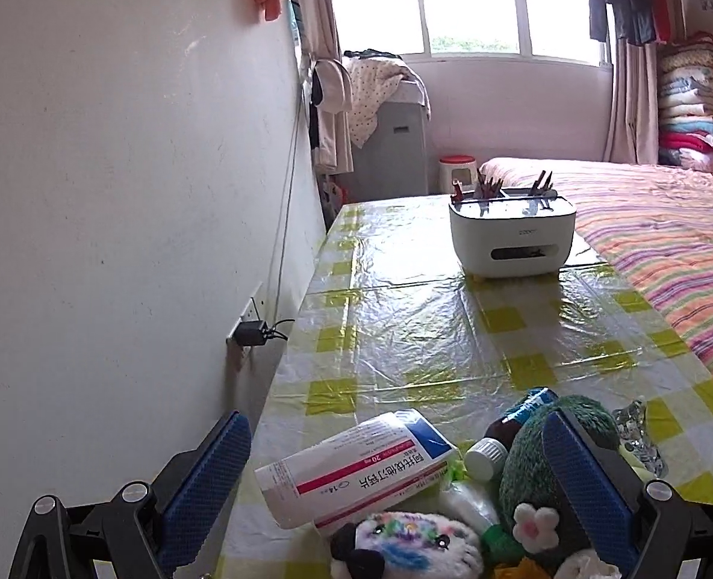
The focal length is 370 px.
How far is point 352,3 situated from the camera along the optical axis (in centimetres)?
209.7

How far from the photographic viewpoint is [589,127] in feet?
7.65

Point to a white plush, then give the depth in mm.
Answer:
(424, 549), 189 mm

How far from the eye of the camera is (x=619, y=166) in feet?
4.30

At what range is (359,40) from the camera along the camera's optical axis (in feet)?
7.33

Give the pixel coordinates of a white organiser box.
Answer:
(511,236)

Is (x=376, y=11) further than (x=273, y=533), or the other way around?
(x=376, y=11)

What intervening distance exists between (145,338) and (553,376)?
1.831 feet

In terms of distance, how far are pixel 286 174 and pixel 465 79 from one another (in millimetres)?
1860

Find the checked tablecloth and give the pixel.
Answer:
[430, 335]

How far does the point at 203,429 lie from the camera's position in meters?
0.60

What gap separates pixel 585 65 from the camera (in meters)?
2.11

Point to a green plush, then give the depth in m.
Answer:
(528,471), 0.182 m

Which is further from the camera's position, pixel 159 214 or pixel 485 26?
pixel 485 26

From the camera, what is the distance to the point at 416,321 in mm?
519

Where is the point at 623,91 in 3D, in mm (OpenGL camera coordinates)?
(1983, 1591, -2006)

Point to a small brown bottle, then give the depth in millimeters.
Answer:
[493, 449], 249 millimeters

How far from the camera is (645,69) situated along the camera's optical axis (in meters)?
1.80

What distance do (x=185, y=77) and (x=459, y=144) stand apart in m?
2.34

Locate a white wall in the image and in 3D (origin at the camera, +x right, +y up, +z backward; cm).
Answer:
(93, 191), at (-35.7, 13.7, -39.5)

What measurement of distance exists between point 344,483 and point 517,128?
9.374 feet

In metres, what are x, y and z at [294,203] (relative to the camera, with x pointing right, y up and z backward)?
(-0.228, 0.314, -1.327)
